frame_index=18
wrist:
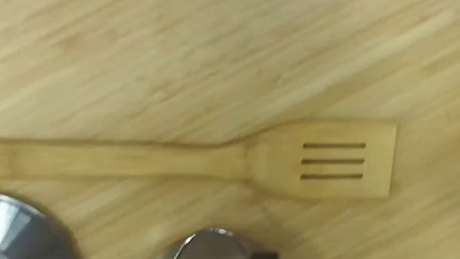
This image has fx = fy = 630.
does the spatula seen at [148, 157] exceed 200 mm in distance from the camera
yes
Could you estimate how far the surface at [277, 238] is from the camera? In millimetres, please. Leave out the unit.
456
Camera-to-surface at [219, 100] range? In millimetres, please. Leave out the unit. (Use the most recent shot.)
422
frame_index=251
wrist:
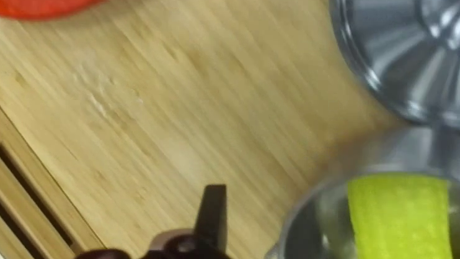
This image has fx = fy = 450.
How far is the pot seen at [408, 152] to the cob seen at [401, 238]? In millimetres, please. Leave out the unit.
38
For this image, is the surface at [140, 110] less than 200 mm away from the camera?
no
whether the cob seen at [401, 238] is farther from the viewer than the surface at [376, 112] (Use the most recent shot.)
no
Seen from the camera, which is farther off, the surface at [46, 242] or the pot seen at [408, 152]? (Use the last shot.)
surface at [46, 242]
